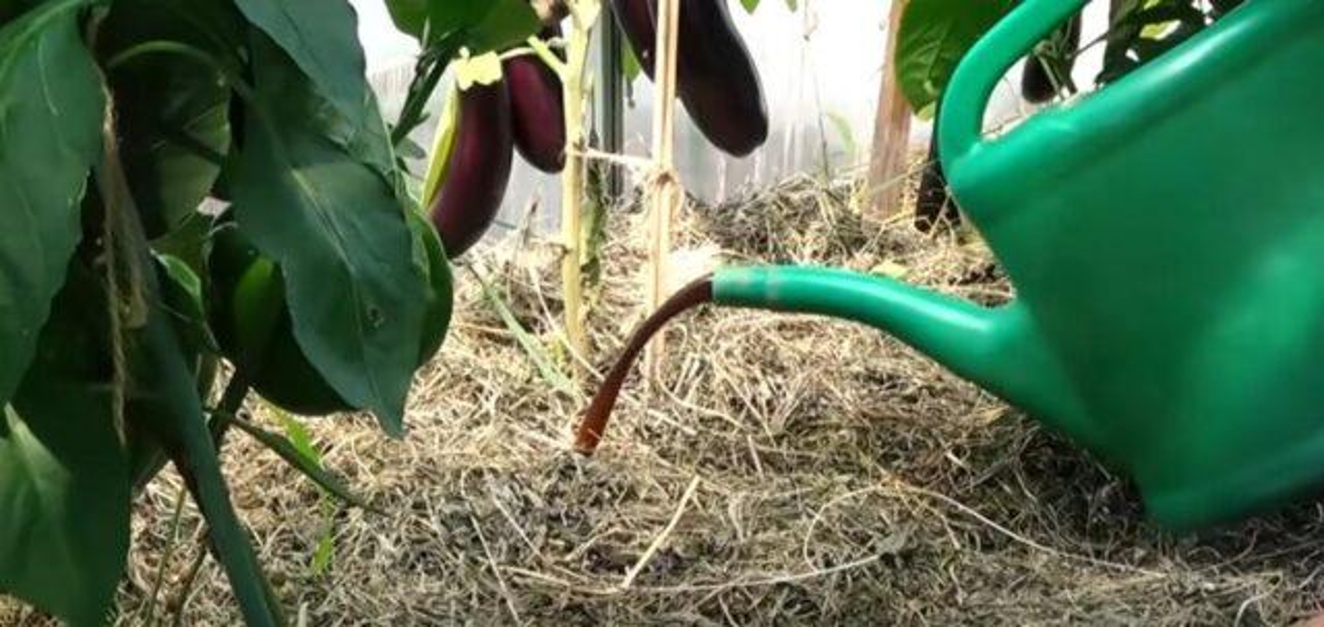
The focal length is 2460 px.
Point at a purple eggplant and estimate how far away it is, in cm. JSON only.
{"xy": [474, 168], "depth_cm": 169.5}
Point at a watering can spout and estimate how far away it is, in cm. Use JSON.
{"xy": [921, 330], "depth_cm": 139.7}
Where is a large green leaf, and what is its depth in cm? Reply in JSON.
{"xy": [329, 241], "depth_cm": 97.7}
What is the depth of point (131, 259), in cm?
99.1
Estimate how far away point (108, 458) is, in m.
1.028
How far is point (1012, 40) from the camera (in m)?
1.298
